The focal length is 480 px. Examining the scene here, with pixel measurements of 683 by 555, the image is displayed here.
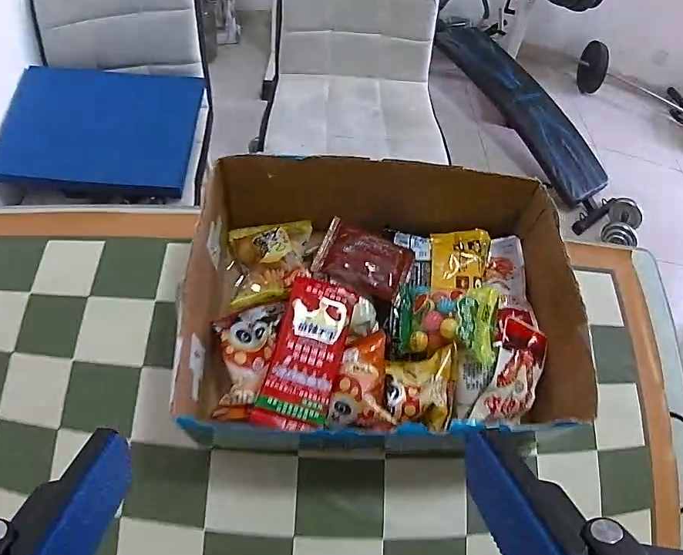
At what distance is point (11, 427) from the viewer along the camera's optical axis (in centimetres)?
38.2

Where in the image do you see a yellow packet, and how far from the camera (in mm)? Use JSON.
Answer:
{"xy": [459, 252], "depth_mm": 489}

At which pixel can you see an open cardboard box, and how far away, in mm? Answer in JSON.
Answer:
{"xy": [563, 287], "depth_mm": 423}

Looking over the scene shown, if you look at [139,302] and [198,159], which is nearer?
[139,302]

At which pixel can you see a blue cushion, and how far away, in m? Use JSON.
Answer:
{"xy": [96, 132], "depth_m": 0.869}

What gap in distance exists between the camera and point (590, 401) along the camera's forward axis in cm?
35.3

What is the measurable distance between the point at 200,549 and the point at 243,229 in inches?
12.67

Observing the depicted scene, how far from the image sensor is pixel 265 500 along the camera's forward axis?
387 millimetres

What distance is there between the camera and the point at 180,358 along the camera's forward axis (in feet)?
1.10

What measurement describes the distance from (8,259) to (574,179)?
5.952 ft

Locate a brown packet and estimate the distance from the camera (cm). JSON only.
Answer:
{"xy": [366, 256], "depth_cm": 46.8}

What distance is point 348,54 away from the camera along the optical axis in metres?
1.37

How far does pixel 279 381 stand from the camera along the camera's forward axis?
0.38 m

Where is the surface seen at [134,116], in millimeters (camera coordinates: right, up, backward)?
(-436, 354, -913)

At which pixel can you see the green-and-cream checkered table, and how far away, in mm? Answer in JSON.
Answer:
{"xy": [293, 549], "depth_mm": 366}

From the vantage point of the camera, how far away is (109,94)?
0.91m

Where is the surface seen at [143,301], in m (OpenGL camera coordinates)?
(-0.207, -0.024, -0.470)

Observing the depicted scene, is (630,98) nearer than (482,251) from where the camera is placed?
No

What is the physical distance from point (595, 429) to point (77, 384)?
1.848 feet

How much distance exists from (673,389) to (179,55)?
1.14m

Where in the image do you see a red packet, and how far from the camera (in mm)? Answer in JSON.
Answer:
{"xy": [308, 356], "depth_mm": 399}

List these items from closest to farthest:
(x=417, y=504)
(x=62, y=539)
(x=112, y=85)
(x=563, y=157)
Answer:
(x=62, y=539) < (x=417, y=504) < (x=112, y=85) < (x=563, y=157)

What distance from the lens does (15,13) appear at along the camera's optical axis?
74.3cm
